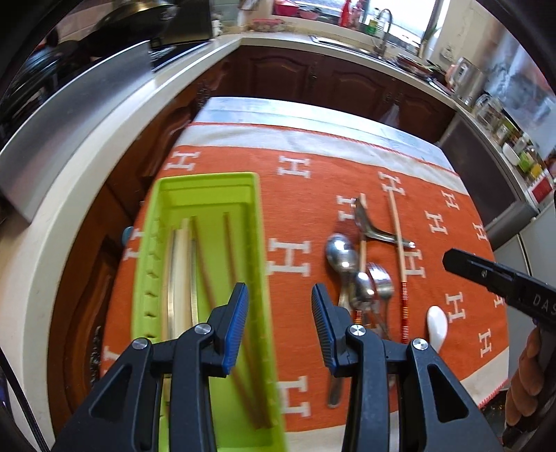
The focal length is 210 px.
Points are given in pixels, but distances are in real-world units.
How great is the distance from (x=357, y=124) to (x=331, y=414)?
0.534 metres

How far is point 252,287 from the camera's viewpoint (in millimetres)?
211

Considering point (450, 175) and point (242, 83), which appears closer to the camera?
point (450, 175)

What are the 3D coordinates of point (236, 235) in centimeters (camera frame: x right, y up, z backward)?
(-4.5, 0.1, -24.0)

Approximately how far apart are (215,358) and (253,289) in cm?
13.9

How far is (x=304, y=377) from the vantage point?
17.4 centimetres

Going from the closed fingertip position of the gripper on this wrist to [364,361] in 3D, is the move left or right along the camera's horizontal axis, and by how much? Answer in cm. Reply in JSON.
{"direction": "right", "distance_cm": 3.0}

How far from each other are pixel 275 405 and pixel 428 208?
37.8 centimetres

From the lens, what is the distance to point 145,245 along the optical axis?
176 millimetres

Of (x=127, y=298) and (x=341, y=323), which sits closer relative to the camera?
(x=341, y=323)

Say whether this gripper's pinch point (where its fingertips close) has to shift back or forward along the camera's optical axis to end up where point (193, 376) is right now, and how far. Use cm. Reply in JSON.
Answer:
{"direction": "back", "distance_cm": 7.7}

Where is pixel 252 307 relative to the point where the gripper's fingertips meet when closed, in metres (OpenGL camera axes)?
(-0.023, -0.035, -0.070)

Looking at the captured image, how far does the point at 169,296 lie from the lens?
19.1 cm

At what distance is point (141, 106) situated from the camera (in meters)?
0.219

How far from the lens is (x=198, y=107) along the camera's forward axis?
469 millimetres

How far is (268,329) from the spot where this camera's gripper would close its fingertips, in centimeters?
4.3

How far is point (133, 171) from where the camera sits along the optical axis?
0.905 feet

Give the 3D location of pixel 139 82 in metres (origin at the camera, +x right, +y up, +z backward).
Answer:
(-0.244, 0.273, -0.245)

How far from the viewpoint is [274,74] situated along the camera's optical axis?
72.8 cm

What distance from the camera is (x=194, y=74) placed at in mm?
343

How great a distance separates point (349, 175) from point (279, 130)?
0.496 feet

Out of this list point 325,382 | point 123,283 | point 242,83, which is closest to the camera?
point 325,382

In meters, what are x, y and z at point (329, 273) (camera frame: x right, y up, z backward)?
(0.059, -0.041, -0.233)

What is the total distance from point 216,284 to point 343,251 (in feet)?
0.471

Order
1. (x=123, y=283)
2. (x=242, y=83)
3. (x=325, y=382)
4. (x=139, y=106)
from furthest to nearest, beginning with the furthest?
(x=242, y=83) > (x=139, y=106) > (x=123, y=283) > (x=325, y=382)

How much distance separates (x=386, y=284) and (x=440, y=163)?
1.447 ft

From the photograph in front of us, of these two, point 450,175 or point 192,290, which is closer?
point 192,290
